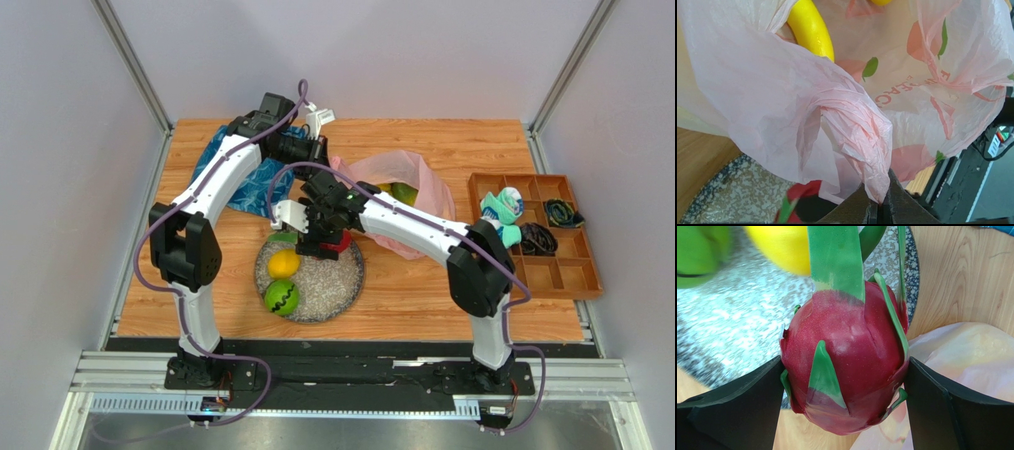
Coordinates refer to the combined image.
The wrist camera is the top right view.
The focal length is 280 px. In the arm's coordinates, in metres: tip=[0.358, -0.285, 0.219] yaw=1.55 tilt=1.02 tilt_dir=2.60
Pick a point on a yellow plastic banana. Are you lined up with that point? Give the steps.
Yellow plastic banana: at (810, 31)
Spot straight below the gripper: (766, 149)
Gap right in the picture ≈ 0.036 m
Gap up in the picture ≈ 0.129 m
Picture right, in the arm's axes = (cos(yaw), sin(yaw)) = (cos(1.55), sin(1.55)) = (0.021, 1.000)
Picture up, in the arm's axes = (-sin(yaw), cos(yaw)) = (-1.000, 0.021)
Move = gap right × picture right + gap up × picture up = 0.036 × (0.021, 1.000) + 0.129 × (-1.000, 0.021) = (-0.128, 0.039) m
Goal = tip + move = (0.358, -0.285) + (-0.128, 0.039) = (0.230, -0.246) m
Length of the move = √((-0.128)² + 0.039²) = 0.134 m
Lined up (within 0.02 m)? 0.134 ≥ 0.02, so no
